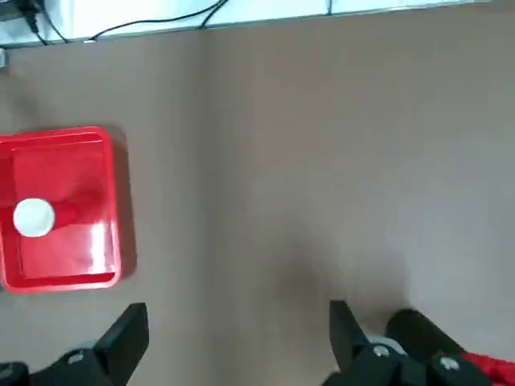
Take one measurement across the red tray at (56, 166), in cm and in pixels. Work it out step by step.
True size ≈ 32.9 cm
Edge pixels: (50, 131), (62, 290)
Apparent size = √((62 − 50)² + (290 − 131)²) = 159 px
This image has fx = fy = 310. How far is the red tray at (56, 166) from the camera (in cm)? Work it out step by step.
Distance from the camera = focal length × true size / apparent size = 310 × 32.9 / 159 = 64.1 cm
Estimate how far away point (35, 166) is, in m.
0.667
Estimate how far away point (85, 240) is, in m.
0.664
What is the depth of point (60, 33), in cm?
66.4
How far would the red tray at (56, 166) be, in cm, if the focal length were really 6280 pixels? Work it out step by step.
Distance from the camera = focal length × true size / apparent size = 6280 × 32.9 / 159 = 1299.4 cm
